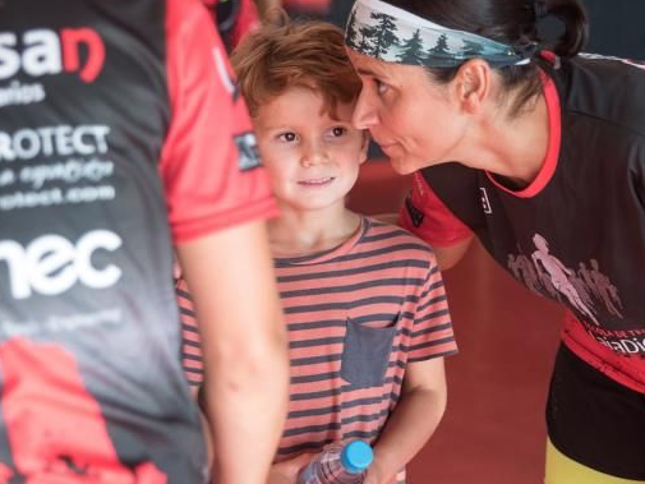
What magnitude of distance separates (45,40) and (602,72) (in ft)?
3.79

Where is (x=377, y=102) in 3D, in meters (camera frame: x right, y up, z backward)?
(0.08, 0.21, -2.11)

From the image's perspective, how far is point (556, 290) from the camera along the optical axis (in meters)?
2.33

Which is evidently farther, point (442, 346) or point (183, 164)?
point (442, 346)

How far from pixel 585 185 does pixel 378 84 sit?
356 millimetres

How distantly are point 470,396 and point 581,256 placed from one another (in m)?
2.67

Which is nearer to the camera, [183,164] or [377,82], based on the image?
[183,164]

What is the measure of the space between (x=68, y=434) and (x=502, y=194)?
1138 mm

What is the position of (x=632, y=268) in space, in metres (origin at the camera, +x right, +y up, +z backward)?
(0.49, -0.04, -2.14)

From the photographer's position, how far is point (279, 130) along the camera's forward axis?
2.14 meters

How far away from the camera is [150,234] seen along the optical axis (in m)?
1.29

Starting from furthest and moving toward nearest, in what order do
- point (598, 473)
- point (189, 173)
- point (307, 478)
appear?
1. point (598, 473)
2. point (307, 478)
3. point (189, 173)

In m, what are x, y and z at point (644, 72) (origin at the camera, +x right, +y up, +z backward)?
(0.51, 0.27, -2.15)

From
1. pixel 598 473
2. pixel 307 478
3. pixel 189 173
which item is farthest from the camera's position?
pixel 598 473

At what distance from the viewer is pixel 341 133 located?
2182mm

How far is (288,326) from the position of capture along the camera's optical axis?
212cm

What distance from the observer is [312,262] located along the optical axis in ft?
6.97

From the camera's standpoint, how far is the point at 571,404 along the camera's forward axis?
2534 mm

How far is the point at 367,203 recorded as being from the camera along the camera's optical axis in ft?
25.2

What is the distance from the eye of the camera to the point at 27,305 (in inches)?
49.1

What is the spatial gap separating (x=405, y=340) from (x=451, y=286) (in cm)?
416

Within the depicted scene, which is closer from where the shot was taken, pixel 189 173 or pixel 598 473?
pixel 189 173

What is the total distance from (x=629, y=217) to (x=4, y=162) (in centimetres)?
113
